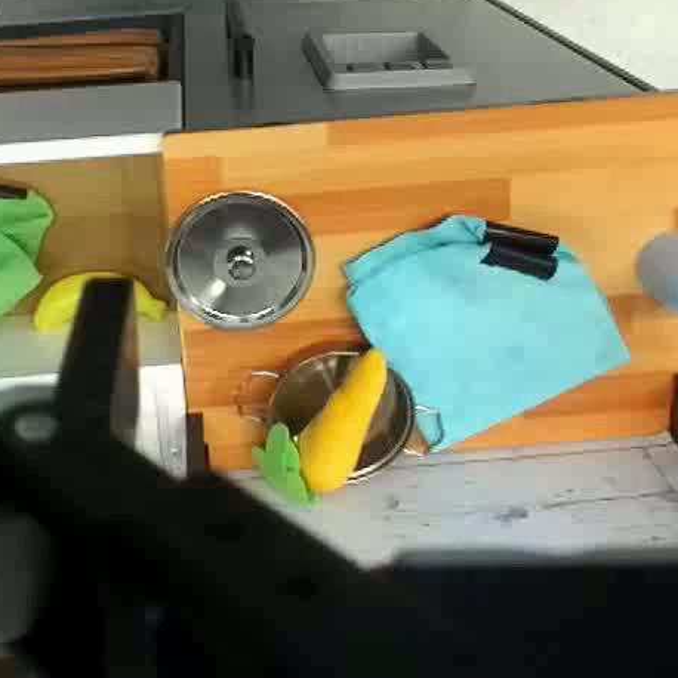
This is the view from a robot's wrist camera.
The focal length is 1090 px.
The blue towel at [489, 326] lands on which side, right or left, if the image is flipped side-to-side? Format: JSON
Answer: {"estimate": "left"}
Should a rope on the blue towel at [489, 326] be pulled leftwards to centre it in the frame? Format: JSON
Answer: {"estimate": "yes"}
